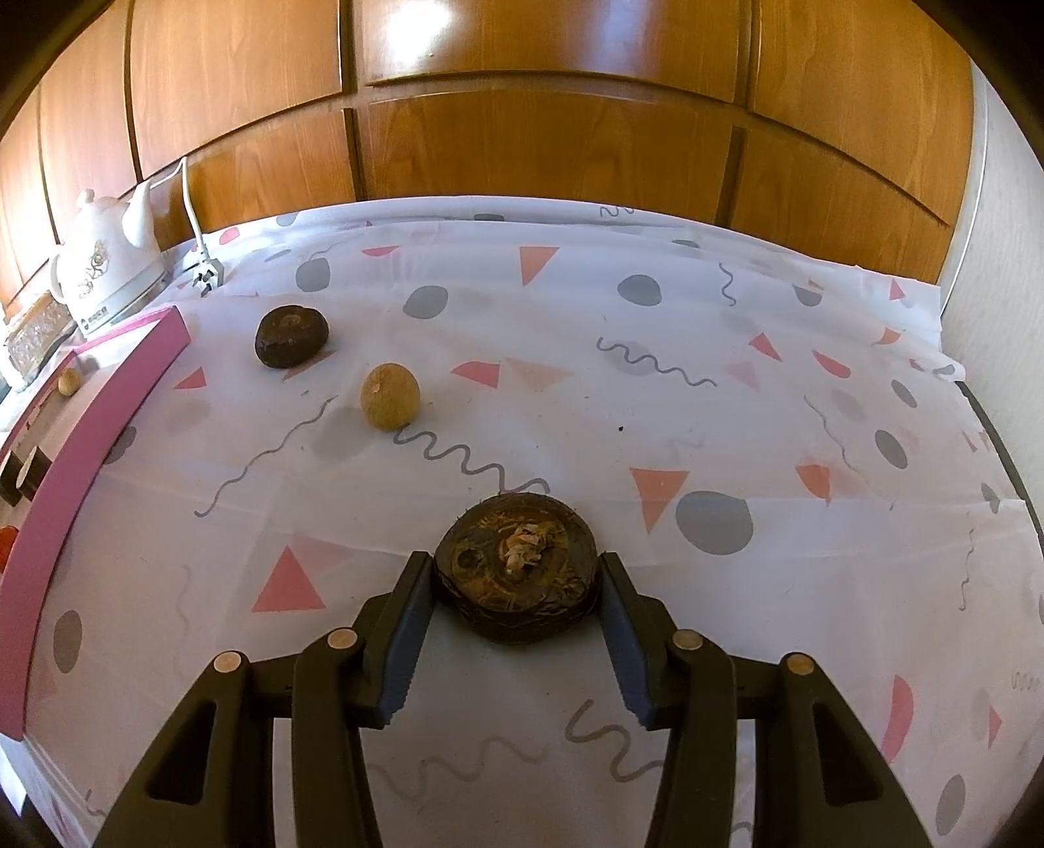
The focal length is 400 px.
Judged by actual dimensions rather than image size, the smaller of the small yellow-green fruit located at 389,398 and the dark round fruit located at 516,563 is the small yellow-green fruit.
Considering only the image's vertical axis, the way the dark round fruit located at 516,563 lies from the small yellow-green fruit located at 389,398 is down.
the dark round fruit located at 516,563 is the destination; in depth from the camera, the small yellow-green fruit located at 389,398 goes closer
